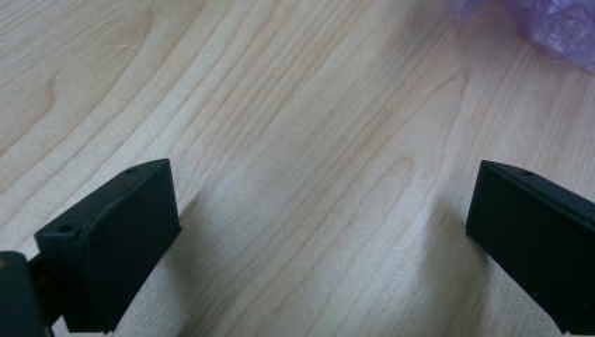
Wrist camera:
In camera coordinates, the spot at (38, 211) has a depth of 4.0 in.
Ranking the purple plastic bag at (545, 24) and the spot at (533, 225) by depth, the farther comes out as the purple plastic bag at (545, 24).
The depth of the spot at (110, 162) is 4.3 in.
